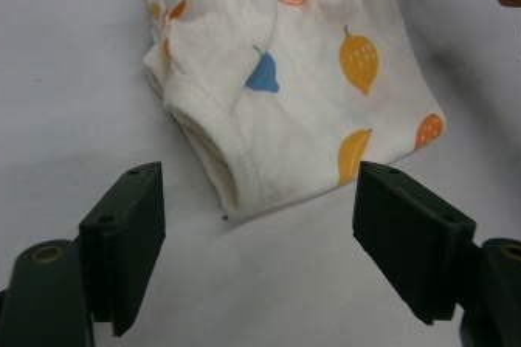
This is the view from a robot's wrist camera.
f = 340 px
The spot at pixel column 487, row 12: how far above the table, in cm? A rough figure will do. It's 0 cm up.
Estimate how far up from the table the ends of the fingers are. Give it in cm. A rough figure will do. The tips are 3 cm up.
